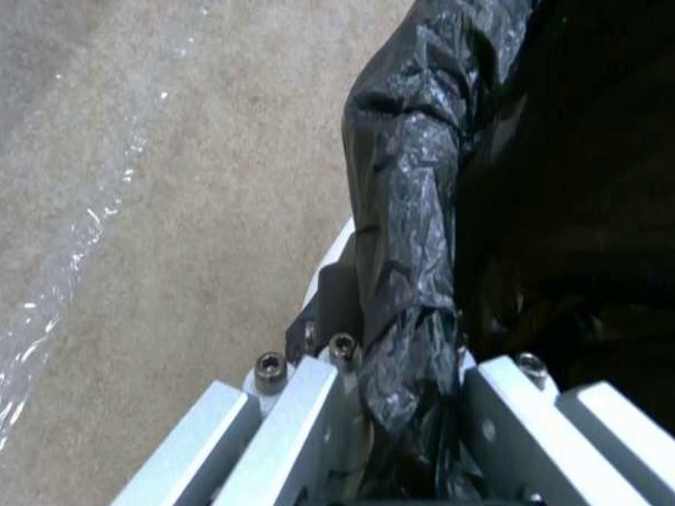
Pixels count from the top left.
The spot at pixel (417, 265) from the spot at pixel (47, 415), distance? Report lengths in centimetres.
Close to 41.2 cm.
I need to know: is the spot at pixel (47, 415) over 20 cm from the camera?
Yes.
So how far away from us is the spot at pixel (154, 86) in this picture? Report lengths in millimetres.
The depth is 532 mm.
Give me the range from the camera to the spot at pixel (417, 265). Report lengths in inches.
About 3.7 in.
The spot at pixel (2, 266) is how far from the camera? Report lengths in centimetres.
Its depth is about 38.7 cm.
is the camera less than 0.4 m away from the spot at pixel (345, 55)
No.
